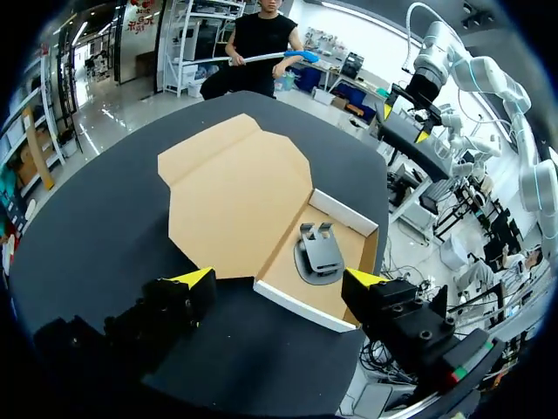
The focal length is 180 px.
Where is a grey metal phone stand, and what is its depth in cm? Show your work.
Position in the image: (318, 259)
Opposite edges: (309, 223), (324, 284)
Span in the image = sqrt((324 - 309)^2 + (284 - 223)^2) = 63 px
Physical span ≈ 9.7 cm
Distance = focal length * physical span / span in the image = 180 * 9.7 / 63 = 27.7 cm
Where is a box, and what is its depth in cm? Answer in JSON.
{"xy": [247, 179], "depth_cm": 24.0}
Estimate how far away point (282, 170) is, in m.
0.288
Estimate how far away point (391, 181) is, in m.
1.852
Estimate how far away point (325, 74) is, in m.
3.509
